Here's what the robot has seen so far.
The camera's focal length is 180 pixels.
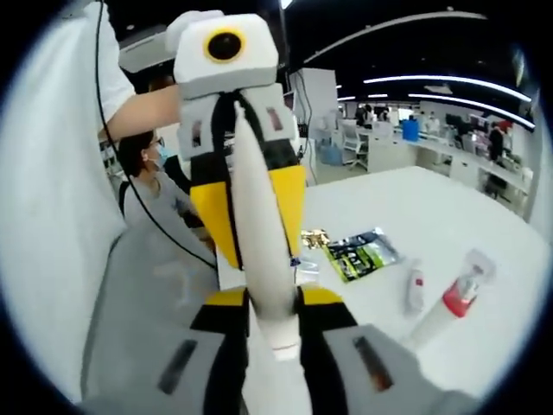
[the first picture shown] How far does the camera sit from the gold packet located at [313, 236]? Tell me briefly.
Around 41.6 cm.
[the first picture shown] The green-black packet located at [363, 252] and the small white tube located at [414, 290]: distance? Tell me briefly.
They're about 14.5 cm apart.
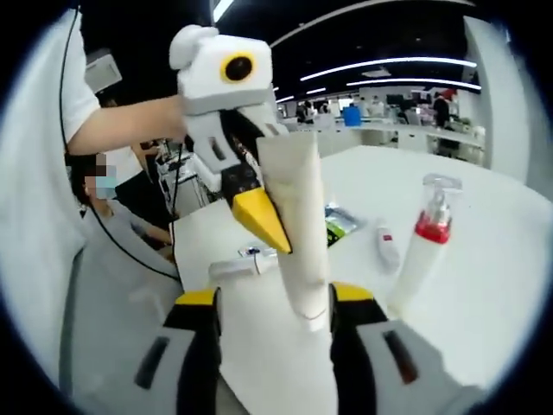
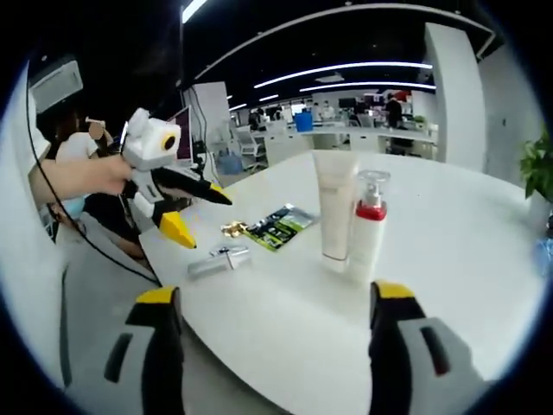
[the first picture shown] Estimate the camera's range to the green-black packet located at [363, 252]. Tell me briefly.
Estimated at 33.4 cm.
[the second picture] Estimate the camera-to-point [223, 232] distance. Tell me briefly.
It's 42.9 cm away.
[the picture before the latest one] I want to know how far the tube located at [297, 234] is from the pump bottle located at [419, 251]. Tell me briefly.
Best guess: 11.8 cm.
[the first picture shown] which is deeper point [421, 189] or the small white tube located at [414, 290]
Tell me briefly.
Point [421, 189], I'd say.
